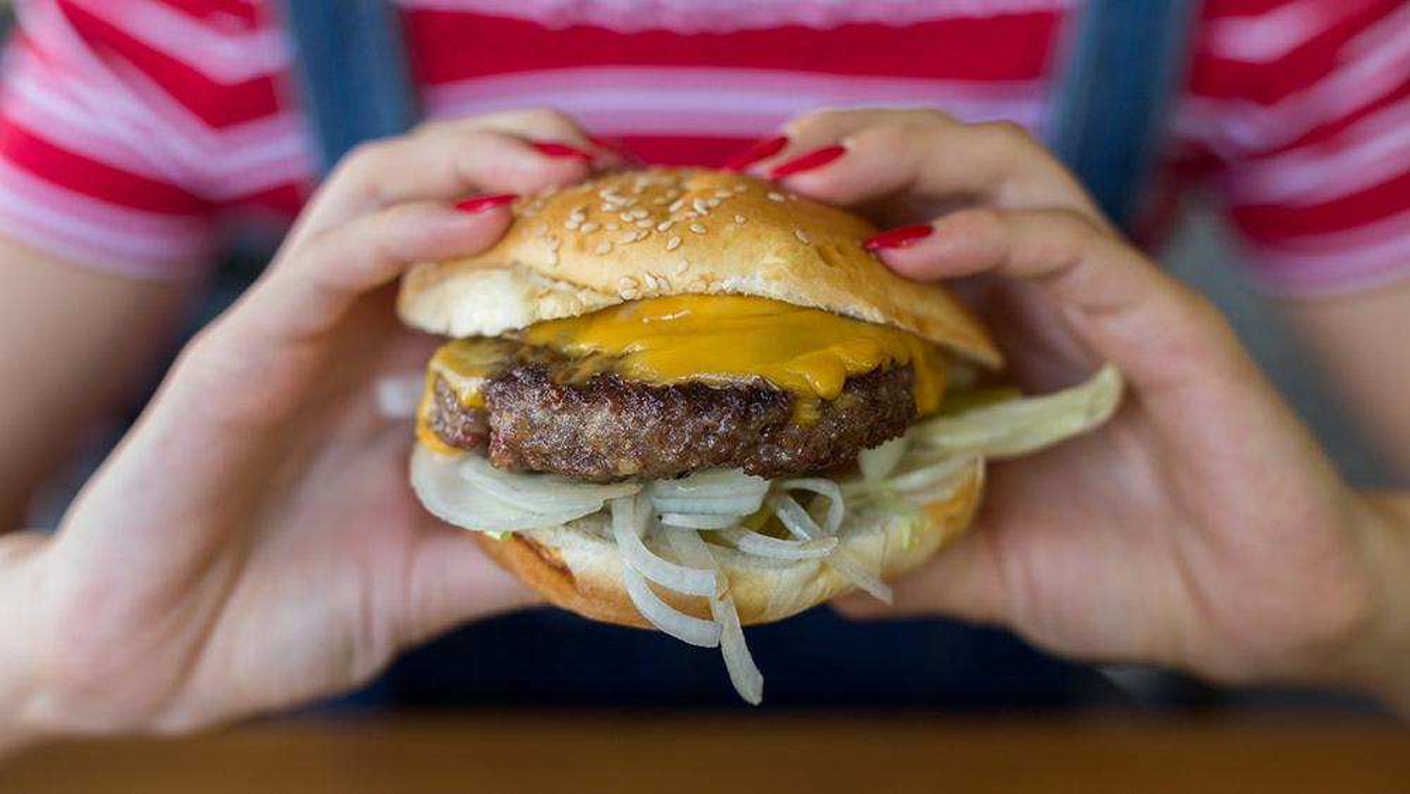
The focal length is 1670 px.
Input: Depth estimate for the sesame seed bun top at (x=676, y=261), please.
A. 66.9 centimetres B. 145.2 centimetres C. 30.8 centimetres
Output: C.
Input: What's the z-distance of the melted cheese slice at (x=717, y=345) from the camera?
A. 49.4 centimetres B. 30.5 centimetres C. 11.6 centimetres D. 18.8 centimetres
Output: B.
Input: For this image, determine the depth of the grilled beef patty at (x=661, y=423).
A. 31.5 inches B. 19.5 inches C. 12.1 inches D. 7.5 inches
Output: C.
